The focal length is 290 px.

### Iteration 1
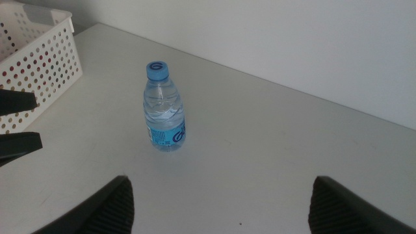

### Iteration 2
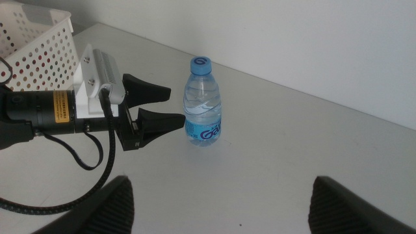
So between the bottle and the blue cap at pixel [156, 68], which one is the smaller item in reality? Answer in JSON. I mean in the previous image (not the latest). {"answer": "blue cap"}
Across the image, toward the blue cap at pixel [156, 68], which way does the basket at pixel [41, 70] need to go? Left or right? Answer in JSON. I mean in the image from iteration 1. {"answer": "right"}
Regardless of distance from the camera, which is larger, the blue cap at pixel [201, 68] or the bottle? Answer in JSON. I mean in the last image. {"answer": "bottle"}
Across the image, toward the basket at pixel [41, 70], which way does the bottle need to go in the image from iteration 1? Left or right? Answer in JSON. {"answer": "left"}
